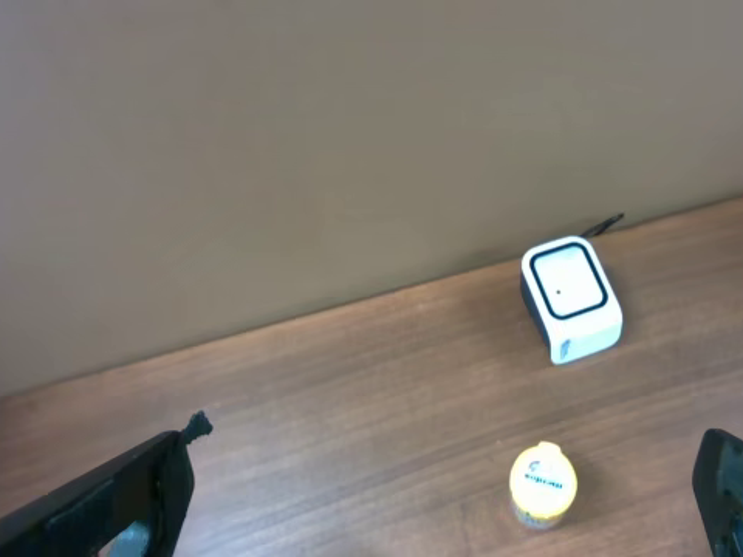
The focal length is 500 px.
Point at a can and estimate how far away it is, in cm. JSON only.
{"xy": [542, 474], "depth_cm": 43.4}
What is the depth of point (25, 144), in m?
0.419
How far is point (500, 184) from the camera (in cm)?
60.5
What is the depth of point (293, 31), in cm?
40.5
